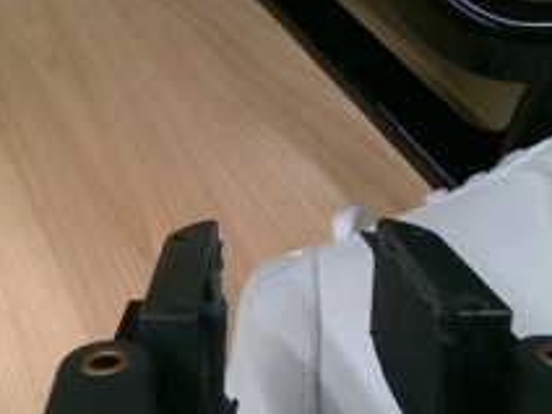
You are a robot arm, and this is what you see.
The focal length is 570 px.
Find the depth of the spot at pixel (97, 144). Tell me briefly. I'd estimate 11.4 inches.
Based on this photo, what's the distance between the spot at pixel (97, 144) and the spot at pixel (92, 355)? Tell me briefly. My estimate is 9.3 inches.
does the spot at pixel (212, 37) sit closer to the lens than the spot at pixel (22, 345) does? No
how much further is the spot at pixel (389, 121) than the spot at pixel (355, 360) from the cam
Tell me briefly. by 5.5 inches
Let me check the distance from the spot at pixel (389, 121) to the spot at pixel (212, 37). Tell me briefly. roughly 4.7 inches
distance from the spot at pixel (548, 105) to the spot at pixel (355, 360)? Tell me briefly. Roughly 4.3 inches in a straight line.
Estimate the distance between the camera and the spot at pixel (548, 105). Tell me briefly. Roughly 7.3 inches from the viewpoint.
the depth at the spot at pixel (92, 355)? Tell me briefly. About 2.7 inches.
